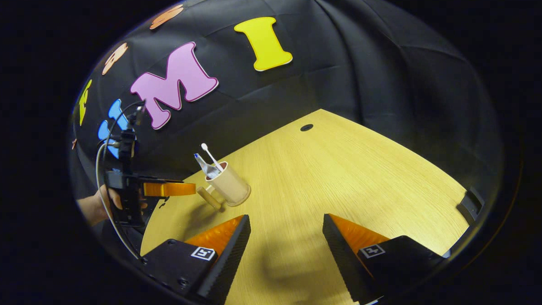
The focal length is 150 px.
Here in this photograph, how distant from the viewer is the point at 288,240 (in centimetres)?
21.1

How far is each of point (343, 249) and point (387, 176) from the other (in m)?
0.227

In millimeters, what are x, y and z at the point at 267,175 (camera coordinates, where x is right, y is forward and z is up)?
(-9, 409, -75)

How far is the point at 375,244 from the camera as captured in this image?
66 millimetres

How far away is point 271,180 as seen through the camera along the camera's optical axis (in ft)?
1.257

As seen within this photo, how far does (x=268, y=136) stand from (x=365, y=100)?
0.499 metres

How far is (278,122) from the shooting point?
2.131ft

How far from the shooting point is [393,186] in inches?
7.50

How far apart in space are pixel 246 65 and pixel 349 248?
2.114 feet

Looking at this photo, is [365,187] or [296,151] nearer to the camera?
[365,187]

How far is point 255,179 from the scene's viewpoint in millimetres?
420

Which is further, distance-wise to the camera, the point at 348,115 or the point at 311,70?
the point at 348,115

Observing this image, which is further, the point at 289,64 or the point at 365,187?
the point at 289,64

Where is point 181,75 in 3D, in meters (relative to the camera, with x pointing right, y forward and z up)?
(-0.371, 0.434, 0.356)

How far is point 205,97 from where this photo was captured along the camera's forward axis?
51.8 cm

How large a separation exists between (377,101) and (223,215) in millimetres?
767

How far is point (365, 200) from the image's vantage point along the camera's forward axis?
207 mm

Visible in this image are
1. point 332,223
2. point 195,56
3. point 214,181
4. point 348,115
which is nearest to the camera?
point 332,223

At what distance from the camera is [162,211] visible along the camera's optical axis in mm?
504

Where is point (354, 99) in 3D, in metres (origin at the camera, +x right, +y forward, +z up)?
(0.403, 0.590, 0.299)

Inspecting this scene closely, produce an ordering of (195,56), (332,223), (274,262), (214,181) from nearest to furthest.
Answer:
(332,223) → (274,262) → (214,181) → (195,56)

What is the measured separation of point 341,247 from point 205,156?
0.714m

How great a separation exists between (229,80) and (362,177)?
581mm
